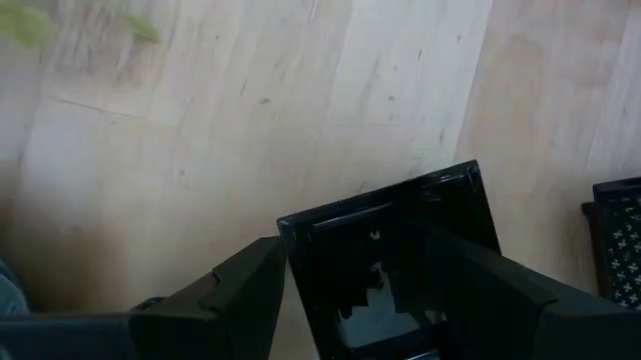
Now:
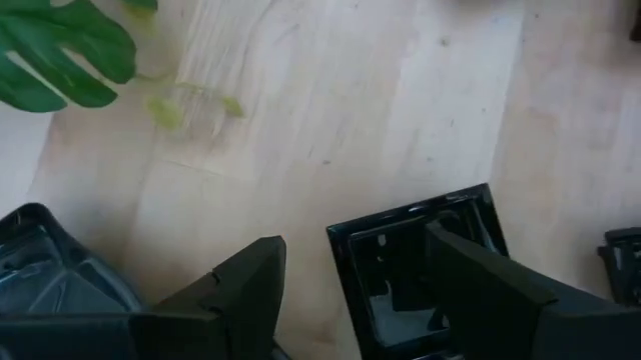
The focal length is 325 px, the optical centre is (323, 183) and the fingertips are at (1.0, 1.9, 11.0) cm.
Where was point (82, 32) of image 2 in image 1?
out of view
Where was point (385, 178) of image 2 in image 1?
[336, 121]
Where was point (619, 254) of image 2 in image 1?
[606, 210]
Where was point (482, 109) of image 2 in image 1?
[457, 36]
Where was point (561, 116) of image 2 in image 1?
[551, 44]
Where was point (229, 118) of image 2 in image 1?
[139, 44]
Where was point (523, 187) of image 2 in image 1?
[502, 132]
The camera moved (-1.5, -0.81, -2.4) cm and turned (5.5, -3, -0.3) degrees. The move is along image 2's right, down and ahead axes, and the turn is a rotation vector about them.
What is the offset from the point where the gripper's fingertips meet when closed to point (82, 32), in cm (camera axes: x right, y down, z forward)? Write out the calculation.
Same point in image 1: out of view, so can't triangulate
Depth by eye ≈ 10.0 cm
Right of the camera = (x - centre x) × depth / focal length = (82 - 323) × 10.0 / 325 = -7.4 cm
Down from the camera = (y - centre y) × depth / focal length = (32 - 183) × 10.0 / 325 = -4.6 cm
Offset = (right, down, depth) - fingertips = (-7.4, -4.6, 10.0) - (1.0, 1.9, 11.0) = (-8.4, -6.5, -1.0) cm
Between the fingers? no
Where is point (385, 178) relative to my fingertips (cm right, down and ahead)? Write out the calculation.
Same point in image 1: (336, 121)
Lens distortion: small
Without the rotation = (336, 121) rotated by (-5.5, 3, 0.3) degrees = (353, 153)
Parallax in x = 353 - 385 = -32 px
Pixels from centre = 353 - 323 = 30 px
Depth = (focal length × move right - pixels from centre × move ahead) / parallax = (325 × (-1.5) - 30 × (-2.4)) / (-32) = (-487.5 - (-72)) / (-32) = -415.5 / (-32) = 13.0 cm
Right of the camera = (x - centre x) × depth / focal length = (385 - 323) × 13.0 / 325 = 2.5 cm
Down from the camera = (y - centre y) × depth / focal length = (178 - 183) × 13.0 / 325 = -0.2 cm
Offset = (right, down, depth) - fingertips = (2.5, -0.2, 13.0) - (1.0, 1.9, 11.0) = (1.5, -2.1, 2.0) cm
Between the fingers? no
